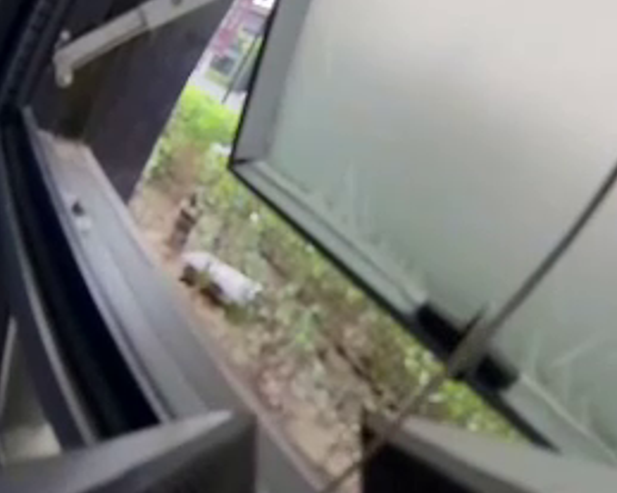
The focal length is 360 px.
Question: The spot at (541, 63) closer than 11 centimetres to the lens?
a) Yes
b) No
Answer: b

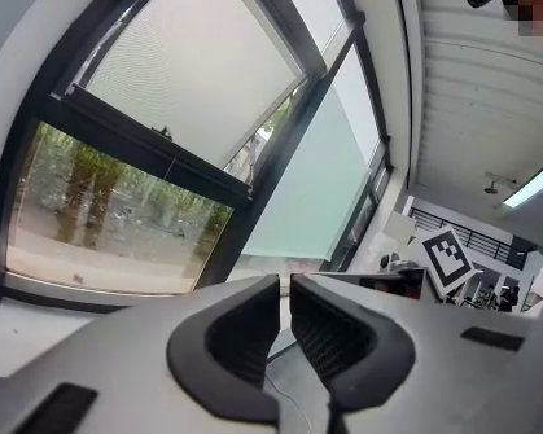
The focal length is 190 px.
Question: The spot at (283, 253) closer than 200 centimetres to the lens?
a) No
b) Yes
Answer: b

